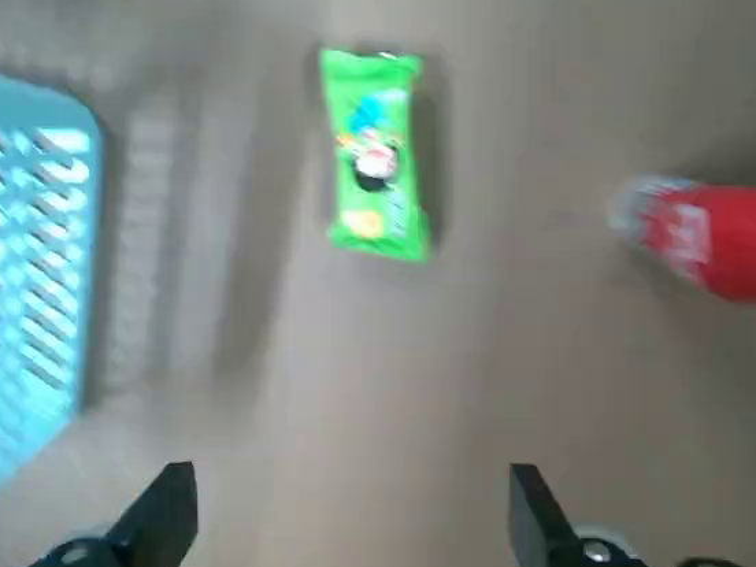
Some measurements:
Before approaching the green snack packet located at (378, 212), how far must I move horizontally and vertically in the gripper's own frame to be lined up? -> 0.4 cm to the right, then 7.7 cm up
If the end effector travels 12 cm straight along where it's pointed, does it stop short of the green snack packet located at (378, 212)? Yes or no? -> Yes
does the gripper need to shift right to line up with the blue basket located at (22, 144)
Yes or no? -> No
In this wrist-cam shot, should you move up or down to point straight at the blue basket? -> Up
